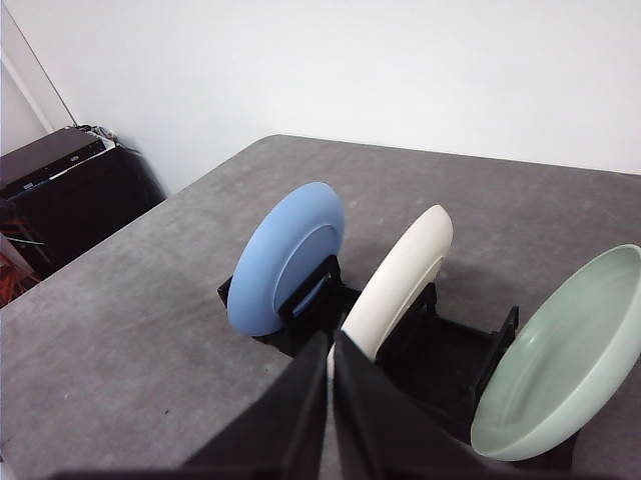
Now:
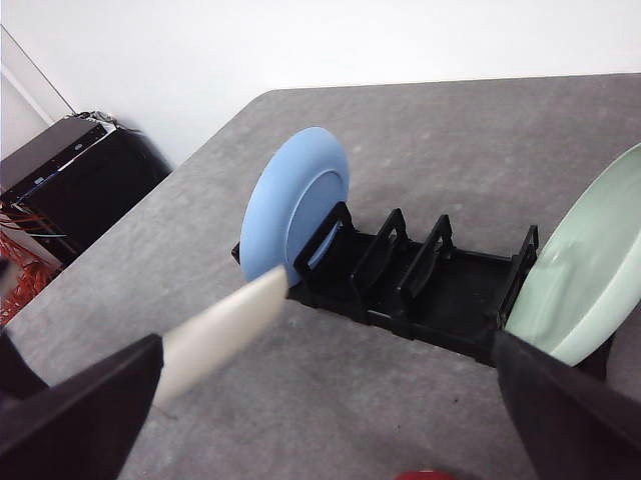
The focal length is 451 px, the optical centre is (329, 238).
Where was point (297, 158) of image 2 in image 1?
[299, 210]
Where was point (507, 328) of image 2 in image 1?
[480, 404]
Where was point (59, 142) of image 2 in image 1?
[56, 151]
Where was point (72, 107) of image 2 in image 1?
[74, 118]
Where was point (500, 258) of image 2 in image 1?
[480, 332]
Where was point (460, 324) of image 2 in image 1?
[435, 393]
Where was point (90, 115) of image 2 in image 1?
[91, 129]
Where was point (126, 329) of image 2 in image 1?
[96, 353]
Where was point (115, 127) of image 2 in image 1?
[115, 145]
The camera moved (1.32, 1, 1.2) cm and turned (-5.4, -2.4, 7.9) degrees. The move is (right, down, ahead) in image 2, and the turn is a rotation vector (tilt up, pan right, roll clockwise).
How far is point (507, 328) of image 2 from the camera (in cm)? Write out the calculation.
Same point in image 1: (480, 404)
Lens distortion: small
With the camera's turn undone = (480, 404) rotated by (5.4, 2.4, -7.9) degrees = (515, 336)
Parallax in x = 515 - 507 = 8 px, too small to triangulate
Depth ≈ 40.0 cm
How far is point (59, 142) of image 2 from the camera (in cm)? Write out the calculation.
Same point in image 1: (56, 151)
Lens distortion: small
With the camera's turn undone = (56, 151) rotated by (5.4, 2.4, -7.9) degrees = (64, 146)
Parallax in x = 64 - 59 = 5 px, too small to triangulate
Depth ≈ 169.0 cm
